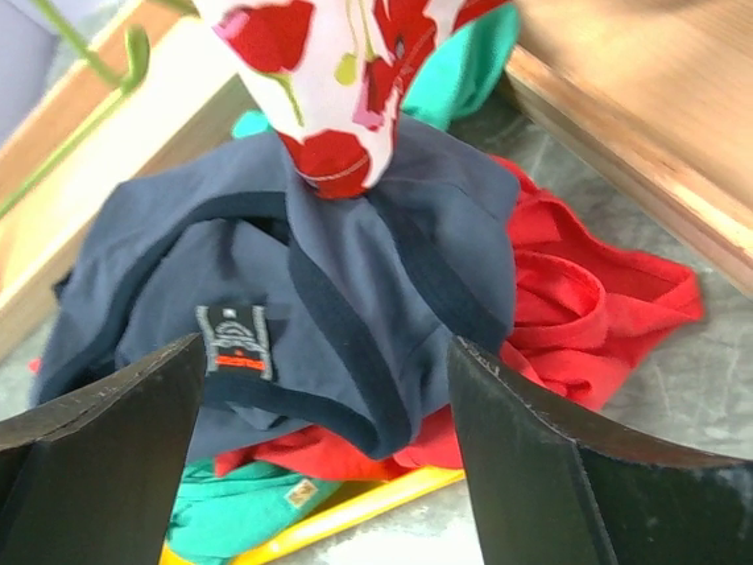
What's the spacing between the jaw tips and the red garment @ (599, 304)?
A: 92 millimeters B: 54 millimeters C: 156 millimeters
C: 156 millimeters
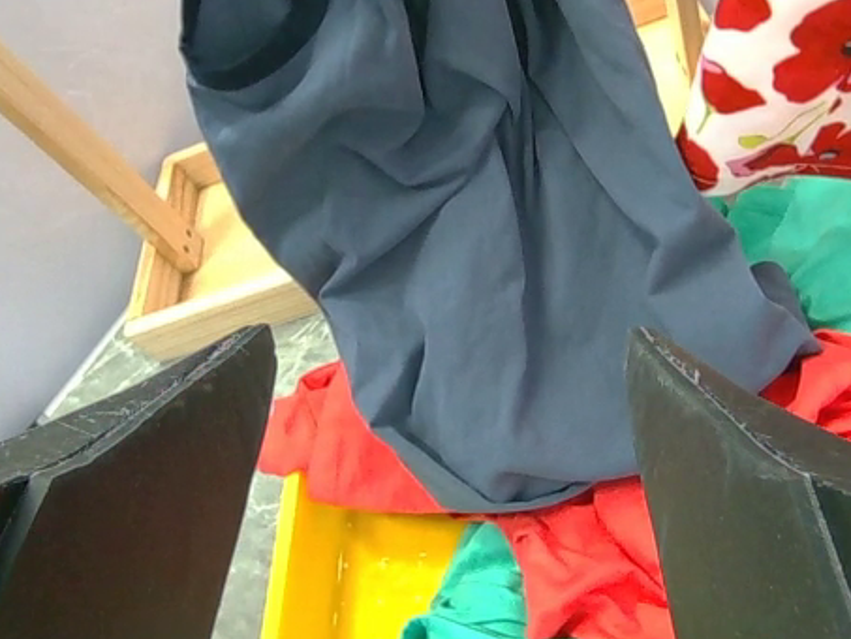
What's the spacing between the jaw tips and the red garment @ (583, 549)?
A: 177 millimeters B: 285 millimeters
B: 285 millimeters
